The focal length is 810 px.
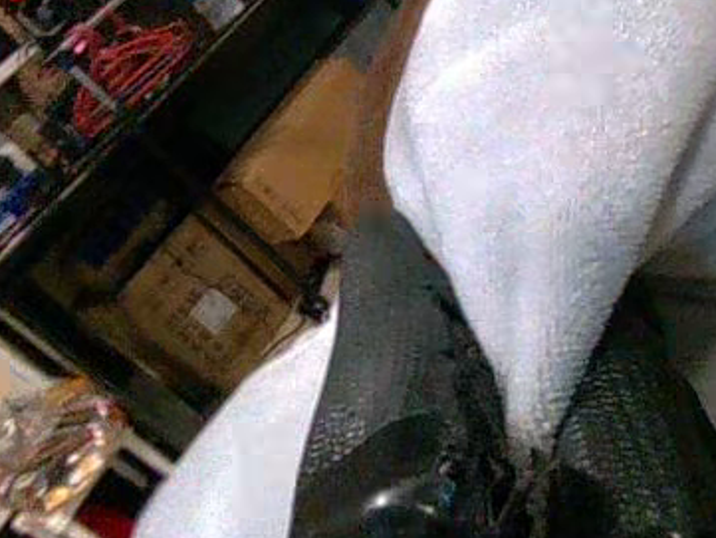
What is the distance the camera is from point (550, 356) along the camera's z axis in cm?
6.4

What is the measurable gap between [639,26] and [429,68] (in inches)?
0.79

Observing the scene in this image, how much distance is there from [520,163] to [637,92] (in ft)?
0.041

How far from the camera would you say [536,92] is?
2.75 inches

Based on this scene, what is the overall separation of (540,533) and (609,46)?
0.042 metres

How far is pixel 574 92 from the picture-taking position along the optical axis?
6.9 cm

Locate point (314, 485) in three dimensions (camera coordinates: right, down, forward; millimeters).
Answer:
(-3, 16, 63)

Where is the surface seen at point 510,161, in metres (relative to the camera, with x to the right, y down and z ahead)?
(0.013, -0.009, 0.068)

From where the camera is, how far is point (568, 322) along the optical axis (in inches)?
2.51

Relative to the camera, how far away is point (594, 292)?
0.064 meters

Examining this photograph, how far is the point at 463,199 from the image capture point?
0.230 ft

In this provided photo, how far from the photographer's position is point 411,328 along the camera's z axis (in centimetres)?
6.8

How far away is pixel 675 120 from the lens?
68mm

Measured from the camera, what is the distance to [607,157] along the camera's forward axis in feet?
0.214

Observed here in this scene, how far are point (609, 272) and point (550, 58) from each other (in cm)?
2.1

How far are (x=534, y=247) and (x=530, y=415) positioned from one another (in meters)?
0.013

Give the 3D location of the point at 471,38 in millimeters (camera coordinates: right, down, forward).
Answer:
(11, -22, 75)
